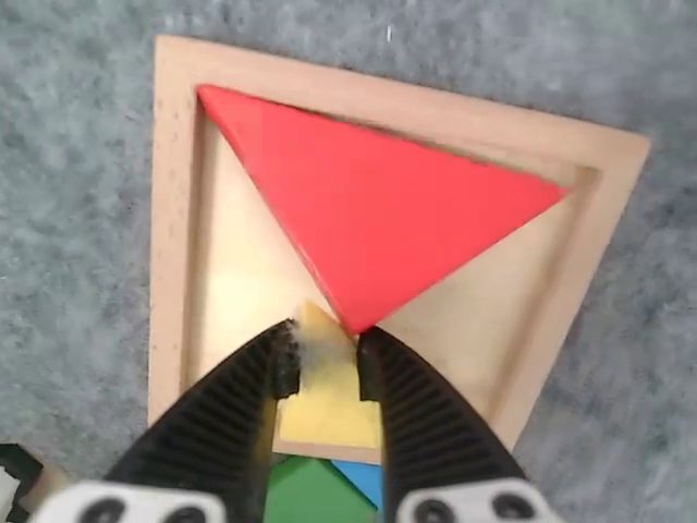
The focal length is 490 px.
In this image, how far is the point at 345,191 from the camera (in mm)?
129

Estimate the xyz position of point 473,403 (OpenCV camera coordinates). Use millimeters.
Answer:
(44, 50, 169)

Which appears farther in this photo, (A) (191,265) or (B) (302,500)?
(B) (302,500)

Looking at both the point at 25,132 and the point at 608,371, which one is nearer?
the point at 25,132

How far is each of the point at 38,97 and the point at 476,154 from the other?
116 millimetres

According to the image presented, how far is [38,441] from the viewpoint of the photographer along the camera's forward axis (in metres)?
0.180

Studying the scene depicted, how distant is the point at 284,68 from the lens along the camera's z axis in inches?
4.71

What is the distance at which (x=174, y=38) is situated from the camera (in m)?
0.117

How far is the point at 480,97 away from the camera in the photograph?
5.08 inches

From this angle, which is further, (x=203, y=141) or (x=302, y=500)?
(x=302, y=500)

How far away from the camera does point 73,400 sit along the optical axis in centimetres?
17.1

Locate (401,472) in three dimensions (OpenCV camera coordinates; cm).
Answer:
(1.0, 3.7, 8.4)

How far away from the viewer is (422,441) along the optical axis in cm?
9.0

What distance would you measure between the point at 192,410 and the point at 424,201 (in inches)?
3.01

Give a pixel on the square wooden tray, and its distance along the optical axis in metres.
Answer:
[175,218], 0.136 metres

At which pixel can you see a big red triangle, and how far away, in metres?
(370, 208), 0.131 metres

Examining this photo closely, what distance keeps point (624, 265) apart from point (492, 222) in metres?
0.049

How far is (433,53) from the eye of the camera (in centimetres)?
12.5
